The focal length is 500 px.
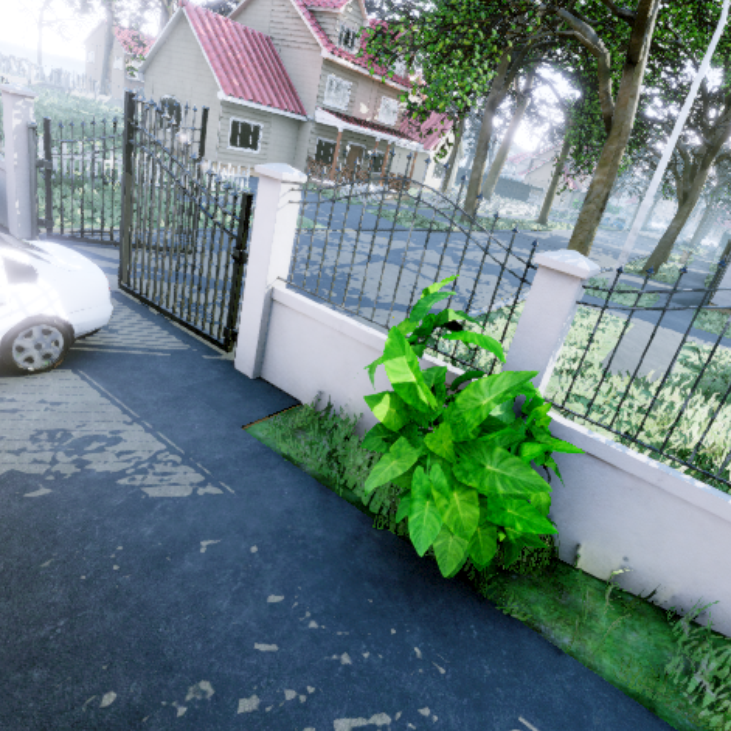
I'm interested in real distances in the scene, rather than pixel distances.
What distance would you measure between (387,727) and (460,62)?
10.5m

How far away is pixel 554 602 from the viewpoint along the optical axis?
13.4ft

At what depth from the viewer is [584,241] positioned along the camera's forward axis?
10931mm

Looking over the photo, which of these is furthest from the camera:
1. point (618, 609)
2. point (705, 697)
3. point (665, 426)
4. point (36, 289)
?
point (665, 426)

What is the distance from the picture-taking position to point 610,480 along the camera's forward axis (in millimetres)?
4157

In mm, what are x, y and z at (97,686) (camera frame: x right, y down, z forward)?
(-1480, 1765, 2853)

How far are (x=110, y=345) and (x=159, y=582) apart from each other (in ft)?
12.5

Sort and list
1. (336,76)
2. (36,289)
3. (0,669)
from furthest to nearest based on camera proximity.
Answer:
(336,76) → (36,289) → (0,669)

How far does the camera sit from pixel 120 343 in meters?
6.44

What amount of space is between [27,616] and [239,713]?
1.43m

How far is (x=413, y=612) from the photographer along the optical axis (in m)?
3.73

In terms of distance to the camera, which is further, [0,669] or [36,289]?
[36,289]

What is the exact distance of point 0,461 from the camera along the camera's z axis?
419 centimetres

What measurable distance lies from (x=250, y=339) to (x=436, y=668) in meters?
4.14

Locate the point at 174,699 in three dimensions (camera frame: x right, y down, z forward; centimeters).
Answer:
(-106, 185, 288)

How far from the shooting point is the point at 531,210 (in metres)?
46.6

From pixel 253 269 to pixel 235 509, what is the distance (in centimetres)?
289

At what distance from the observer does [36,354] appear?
17.5 feet

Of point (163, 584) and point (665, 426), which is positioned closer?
point (163, 584)

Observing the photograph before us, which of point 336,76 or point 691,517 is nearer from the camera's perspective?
point 691,517

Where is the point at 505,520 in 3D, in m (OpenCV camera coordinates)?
(0.97, 1.07, 3.48)

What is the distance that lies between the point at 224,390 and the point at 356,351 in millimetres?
1723

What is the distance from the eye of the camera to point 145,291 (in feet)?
27.1
